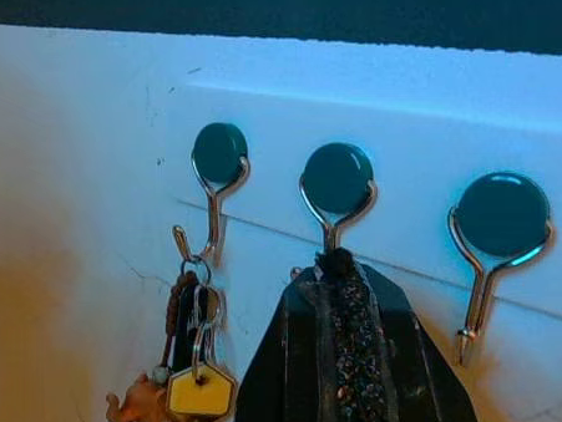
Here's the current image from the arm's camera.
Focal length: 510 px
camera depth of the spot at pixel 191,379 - 15.4 centimetres.
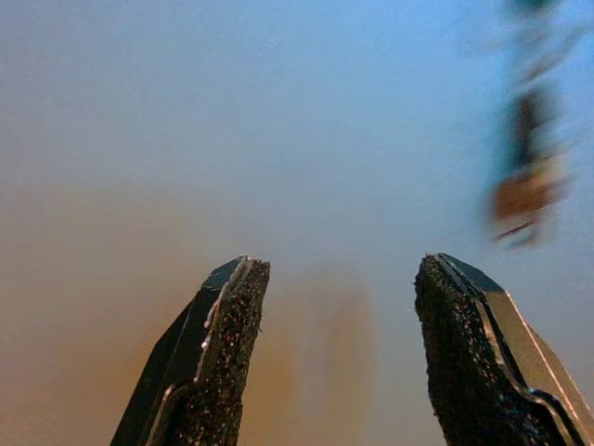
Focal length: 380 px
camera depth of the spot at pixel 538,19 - 14.5 centimetres.
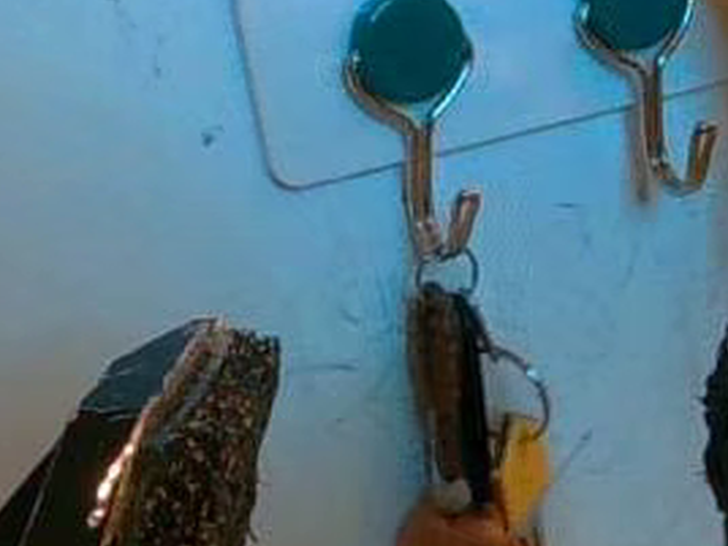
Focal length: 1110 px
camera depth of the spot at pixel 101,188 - 17.3 centimetres.
